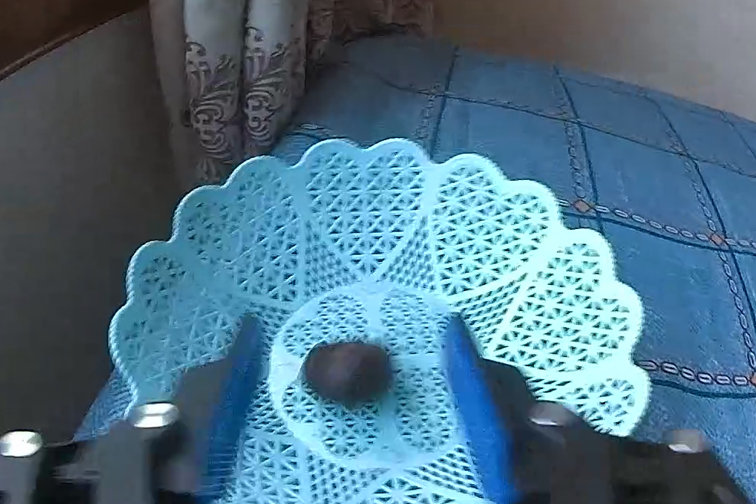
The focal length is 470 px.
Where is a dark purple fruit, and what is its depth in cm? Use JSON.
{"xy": [352, 374], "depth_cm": 17.6}
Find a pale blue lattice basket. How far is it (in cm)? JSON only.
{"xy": [374, 243], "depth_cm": 26.1}
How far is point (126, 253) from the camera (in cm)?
33.9
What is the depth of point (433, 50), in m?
0.52
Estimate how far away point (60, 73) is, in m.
0.25
